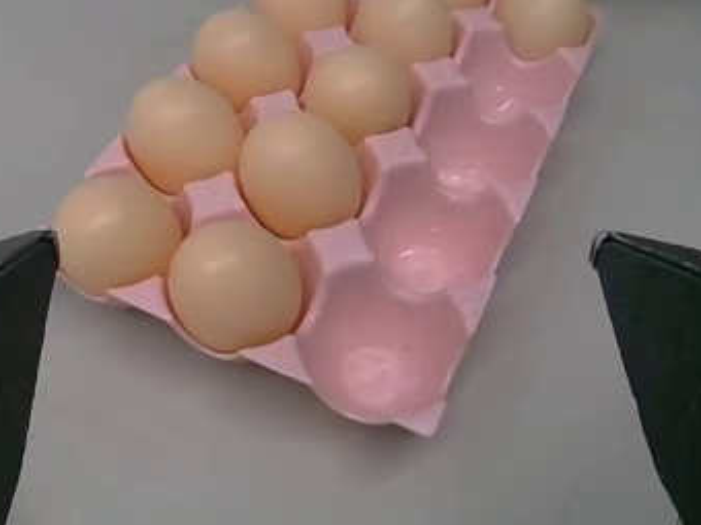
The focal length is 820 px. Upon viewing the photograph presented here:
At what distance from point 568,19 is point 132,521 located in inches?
9.66

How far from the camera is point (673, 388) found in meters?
0.092

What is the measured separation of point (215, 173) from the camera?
0.851ft

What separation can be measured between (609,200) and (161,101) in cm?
17.0

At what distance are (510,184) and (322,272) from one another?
0.071 m

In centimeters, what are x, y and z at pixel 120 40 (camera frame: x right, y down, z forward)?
(-10.2, -9.9, 34.6)

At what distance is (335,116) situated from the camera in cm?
27.1

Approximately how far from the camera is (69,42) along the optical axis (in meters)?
0.342

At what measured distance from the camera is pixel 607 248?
0.354ft

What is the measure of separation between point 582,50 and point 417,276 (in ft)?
0.403

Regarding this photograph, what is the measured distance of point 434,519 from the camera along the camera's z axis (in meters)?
0.224

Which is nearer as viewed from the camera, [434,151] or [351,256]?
[351,256]

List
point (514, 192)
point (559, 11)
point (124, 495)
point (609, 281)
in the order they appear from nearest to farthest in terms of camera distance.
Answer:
point (609, 281)
point (124, 495)
point (514, 192)
point (559, 11)

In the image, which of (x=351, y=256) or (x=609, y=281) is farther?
(x=351, y=256)

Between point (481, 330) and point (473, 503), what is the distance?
0.202ft

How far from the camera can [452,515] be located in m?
0.226

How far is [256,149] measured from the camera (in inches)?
9.79

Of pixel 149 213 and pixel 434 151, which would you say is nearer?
pixel 149 213

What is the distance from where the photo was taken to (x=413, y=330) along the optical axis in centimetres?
24.9

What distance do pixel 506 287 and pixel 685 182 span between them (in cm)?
9.4

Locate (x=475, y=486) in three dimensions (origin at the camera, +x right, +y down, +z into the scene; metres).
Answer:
(0.034, 0.062, 0.232)

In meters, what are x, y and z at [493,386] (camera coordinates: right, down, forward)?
(0.043, 0.038, 0.257)

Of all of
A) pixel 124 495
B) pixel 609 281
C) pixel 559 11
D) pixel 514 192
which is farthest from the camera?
pixel 559 11
